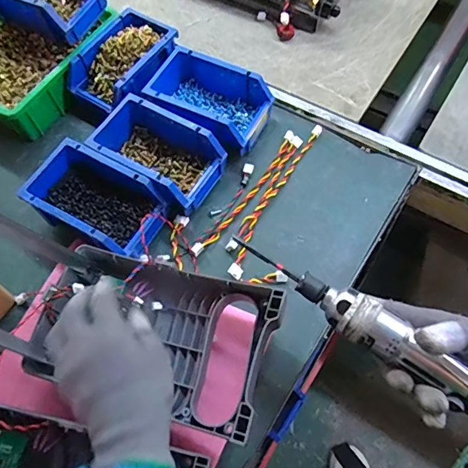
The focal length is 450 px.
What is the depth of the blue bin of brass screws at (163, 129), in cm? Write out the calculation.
Edge pixels: (112, 110), (216, 184)
Real span ≈ 17.4 cm
Span in pixels = √((216 − 112)² + (184 − 110)²) = 128 px
Distance from the camera = focal length × real span / span in pixels = 450 × 17.4 / 128 = 61.2 cm
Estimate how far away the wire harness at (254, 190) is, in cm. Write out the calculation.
Edge pixels: (294, 135), (194, 255)
Real span ≈ 21.7 cm
Span in pixels = √((294 − 194)² + (255 − 135)²) = 156 px
Distance from the camera = focal length × real span / span in pixels = 450 × 21.7 / 156 = 62.6 cm
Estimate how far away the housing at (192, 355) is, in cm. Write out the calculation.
Edge pixels: (77, 251), (285, 299)
Real span ≈ 23.5 cm
Span in pixels = √((285 − 77)² + (299 − 251)²) = 213 px
Distance from the camera = focal length × real span / span in pixels = 450 × 23.5 / 213 = 49.6 cm
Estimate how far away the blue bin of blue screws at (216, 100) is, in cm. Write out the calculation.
Edge pixels: (164, 61), (266, 124)
Real span ≈ 17.2 cm
Span in pixels = √((266 − 164)² + (124 − 61)²) = 120 px
Distance from the camera = focal length × real span / span in pixels = 450 × 17.2 / 120 = 64.5 cm
